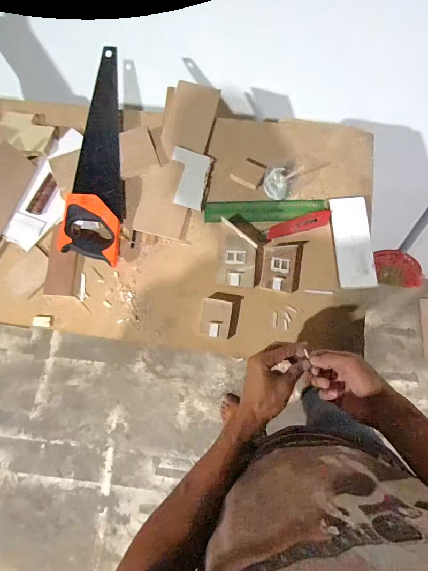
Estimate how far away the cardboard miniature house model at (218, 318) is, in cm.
60.6
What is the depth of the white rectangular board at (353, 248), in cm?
64.2
